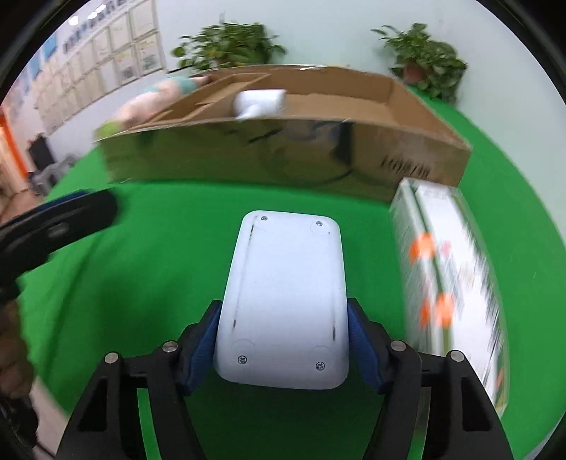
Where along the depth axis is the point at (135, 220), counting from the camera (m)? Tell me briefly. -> Its depth is about 0.17 meters.
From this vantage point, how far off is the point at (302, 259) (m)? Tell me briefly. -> The depth is 0.12 meters.
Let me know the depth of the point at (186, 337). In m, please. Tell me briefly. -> Approximately 0.08 meters.
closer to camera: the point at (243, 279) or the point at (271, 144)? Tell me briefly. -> The point at (243, 279), I think.
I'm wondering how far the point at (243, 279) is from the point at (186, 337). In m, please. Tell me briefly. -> Roughly 0.04 meters in a straight line.
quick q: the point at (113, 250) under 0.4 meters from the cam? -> yes
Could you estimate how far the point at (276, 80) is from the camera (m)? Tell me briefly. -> I'd say 0.36 meters.
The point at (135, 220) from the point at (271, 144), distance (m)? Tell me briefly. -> roughly 0.14 meters
